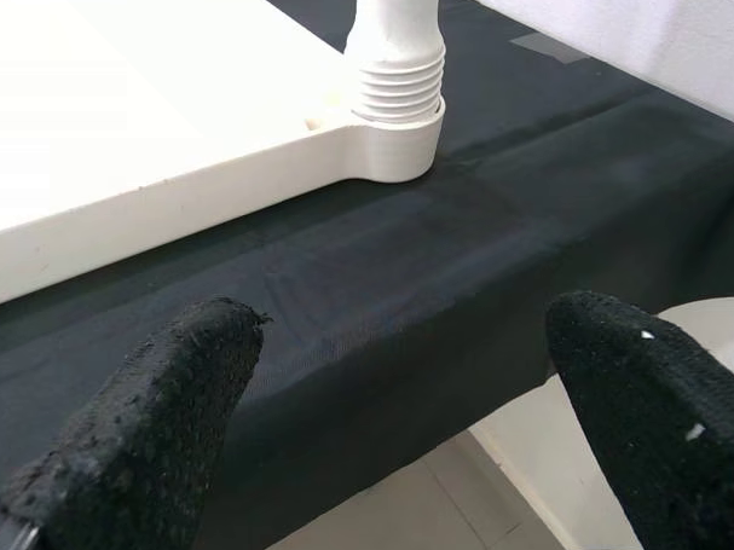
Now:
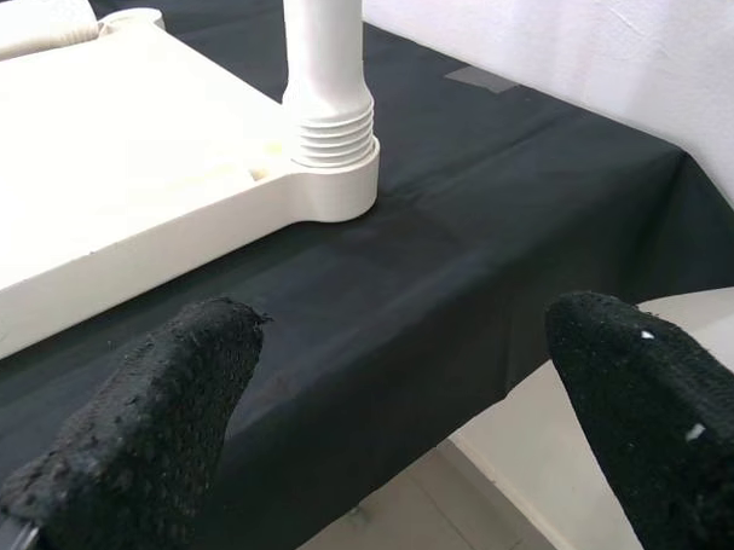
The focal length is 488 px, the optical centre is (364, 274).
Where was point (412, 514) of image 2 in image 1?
[416, 486]
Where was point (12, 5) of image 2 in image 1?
out of view
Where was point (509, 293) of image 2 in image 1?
[565, 275]
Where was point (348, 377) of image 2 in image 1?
[394, 345]
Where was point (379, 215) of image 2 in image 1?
[434, 180]
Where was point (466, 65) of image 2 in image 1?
[533, 31]
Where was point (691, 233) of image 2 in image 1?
out of view
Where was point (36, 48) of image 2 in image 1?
out of view
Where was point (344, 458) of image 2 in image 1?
[379, 427]
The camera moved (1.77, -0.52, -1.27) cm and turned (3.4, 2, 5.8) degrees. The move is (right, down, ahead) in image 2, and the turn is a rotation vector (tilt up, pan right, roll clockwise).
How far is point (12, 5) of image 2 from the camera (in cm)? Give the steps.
In image 1: out of view, so can't triangulate
Depth by eye ~ 39.0 cm
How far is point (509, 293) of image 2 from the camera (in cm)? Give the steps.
In image 1: (565, 275)
Lens distortion: small
Corrected for the turn = (565, 275) rotated by (-3.4, -2, -5.8) degrees = (546, 285)
Shift in x = 546 - 509 = 37 px
Pixels from centre = 546 - 364 = 182 px
Depth = (focal length * move right - pixels from centre * move ahead) / shift = (488 * 1.77 - 182 * (-1.27)) / 37 = (863.76 - (-231.14)) / 37 = 1094.9 / 37 = 29.6 cm
